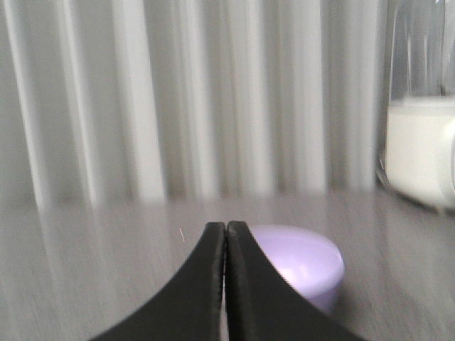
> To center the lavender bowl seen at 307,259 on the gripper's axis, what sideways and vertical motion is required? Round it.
Right: 0.09 meters, then down: 0.18 meters.
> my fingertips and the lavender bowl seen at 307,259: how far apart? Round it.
Roughly 0.30 meters.
